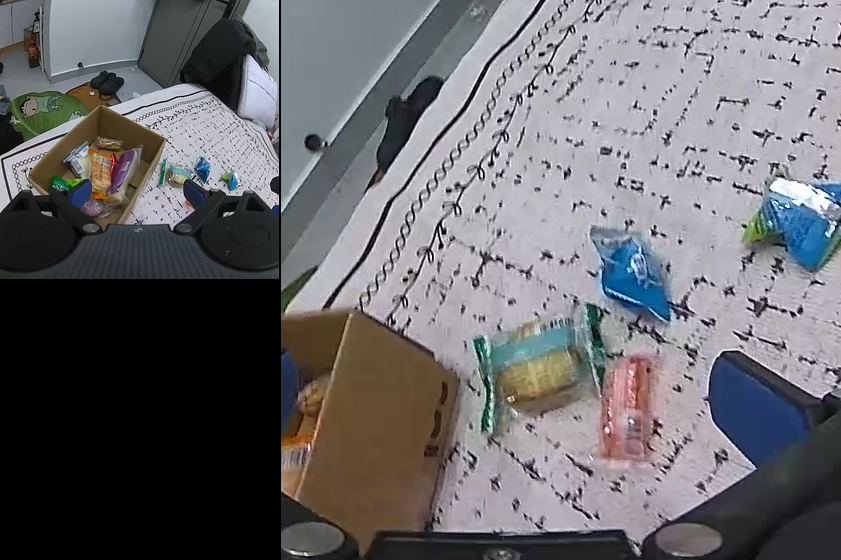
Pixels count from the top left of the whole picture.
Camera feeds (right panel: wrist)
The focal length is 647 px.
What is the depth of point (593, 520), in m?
0.296
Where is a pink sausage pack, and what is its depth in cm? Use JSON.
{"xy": [628, 407], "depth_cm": 30.6}
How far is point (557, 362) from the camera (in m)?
0.346
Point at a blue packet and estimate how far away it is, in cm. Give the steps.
Location: (631, 273)
Endpoints: (598, 280), (662, 268)
Apparent size = √((662 - 598)² + (280 - 268)²) = 65 px
Actual size ≈ 3.6 cm
Depth = focal length · actual size / apparent size = 647 · 3.6 / 65 = 35.8 cm
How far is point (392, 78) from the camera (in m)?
1.596
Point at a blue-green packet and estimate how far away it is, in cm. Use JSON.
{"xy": [803, 218], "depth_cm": 30.0}
